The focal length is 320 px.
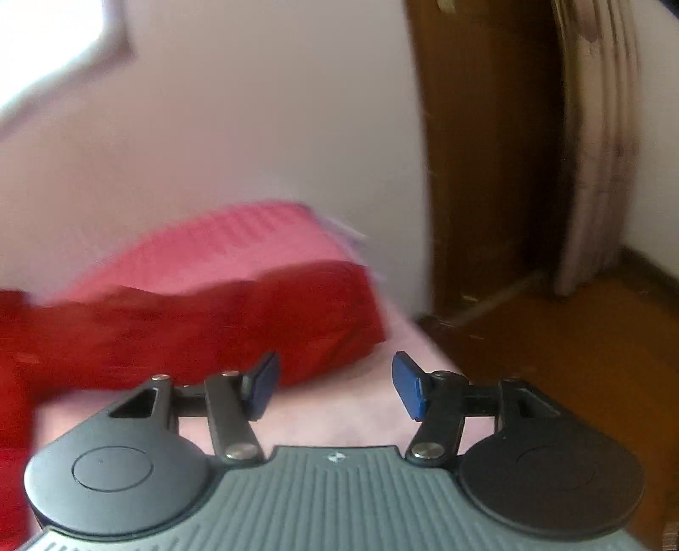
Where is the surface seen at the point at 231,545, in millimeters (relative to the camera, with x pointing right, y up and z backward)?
(-16, -38, -32)

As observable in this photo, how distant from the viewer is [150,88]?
37.0 centimetres

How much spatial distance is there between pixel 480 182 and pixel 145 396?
2.843 ft

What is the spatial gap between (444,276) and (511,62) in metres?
0.66

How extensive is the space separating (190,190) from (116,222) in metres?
0.15

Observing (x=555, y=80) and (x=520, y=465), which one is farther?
(x=555, y=80)

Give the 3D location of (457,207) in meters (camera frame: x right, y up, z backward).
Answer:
(0.303, 0.202, -0.766)

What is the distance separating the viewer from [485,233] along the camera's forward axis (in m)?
0.86

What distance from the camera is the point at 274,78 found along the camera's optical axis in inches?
17.72

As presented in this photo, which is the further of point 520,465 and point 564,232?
point 564,232

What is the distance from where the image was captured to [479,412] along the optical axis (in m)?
0.08

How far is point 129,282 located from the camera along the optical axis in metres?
0.38

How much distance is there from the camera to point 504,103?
0.67m

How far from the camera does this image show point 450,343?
989 mm

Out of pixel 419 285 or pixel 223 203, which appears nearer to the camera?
pixel 223 203

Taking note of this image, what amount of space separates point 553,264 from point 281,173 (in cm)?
102.8

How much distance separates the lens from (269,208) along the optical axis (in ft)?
1.66
